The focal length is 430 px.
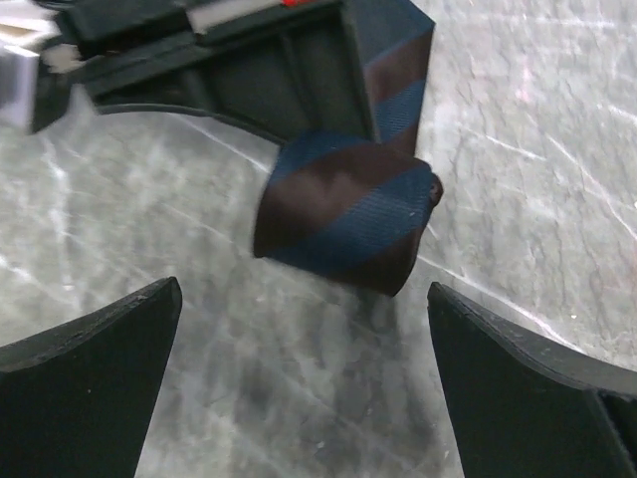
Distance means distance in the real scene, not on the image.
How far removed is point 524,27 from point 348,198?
18.3 centimetres

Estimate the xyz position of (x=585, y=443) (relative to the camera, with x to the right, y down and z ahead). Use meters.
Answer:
(0.038, 0.029, 0.060)

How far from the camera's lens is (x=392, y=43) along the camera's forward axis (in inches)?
7.80

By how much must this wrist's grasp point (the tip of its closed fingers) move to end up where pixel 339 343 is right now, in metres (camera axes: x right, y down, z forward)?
(0.014, 0.025, 0.031)

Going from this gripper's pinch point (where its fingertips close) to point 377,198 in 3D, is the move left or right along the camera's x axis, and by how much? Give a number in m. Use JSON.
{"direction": "right", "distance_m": 0.025}

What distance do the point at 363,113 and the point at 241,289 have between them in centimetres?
9.1

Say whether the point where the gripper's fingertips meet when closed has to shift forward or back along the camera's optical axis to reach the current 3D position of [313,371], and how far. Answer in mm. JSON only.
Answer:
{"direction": "forward", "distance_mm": 27}

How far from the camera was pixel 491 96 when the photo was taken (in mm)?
228

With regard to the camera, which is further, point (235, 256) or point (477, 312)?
point (235, 256)

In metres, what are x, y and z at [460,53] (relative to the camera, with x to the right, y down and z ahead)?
(0.080, -0.104, 0.240)

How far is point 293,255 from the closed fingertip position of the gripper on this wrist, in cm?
1.5

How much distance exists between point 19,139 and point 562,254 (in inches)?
10.88

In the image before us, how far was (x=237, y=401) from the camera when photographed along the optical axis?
0.567ft

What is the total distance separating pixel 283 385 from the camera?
0.17 meters

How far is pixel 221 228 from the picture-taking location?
0.663 feet

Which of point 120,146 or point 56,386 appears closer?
point 56,386

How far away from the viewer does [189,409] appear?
0.565ft

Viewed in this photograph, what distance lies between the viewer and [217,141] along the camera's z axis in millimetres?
221

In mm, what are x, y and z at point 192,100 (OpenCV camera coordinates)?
(-47, -52, 161)

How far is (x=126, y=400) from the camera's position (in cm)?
10.9

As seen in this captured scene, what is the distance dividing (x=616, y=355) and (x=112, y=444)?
7.42 inches

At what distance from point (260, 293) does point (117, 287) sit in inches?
2.54

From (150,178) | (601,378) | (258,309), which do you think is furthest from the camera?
(150,178)

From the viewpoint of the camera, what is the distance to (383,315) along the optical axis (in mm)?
185

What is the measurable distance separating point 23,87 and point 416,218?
0.16m

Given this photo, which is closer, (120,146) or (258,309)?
(258,309)

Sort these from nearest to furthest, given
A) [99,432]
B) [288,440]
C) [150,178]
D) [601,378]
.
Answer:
[601,378] < [99,432] < [288,440] < [150,178]
